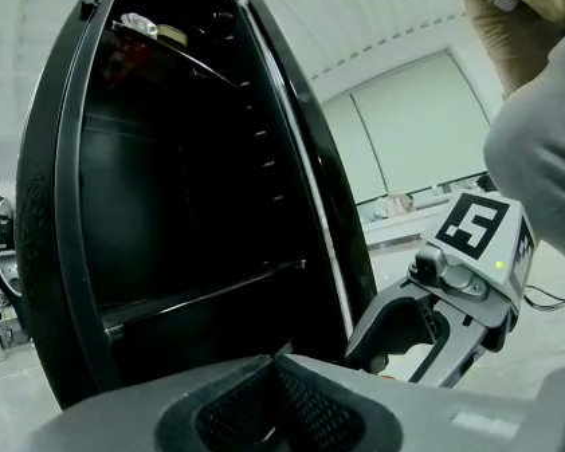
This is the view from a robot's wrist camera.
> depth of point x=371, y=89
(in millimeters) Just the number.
3093
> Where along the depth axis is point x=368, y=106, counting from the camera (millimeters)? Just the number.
3154
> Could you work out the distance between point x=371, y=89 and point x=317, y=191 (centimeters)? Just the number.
387.2
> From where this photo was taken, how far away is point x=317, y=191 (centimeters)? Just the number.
36.5
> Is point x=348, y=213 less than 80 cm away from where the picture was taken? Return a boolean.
true
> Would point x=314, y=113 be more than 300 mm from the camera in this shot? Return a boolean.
true
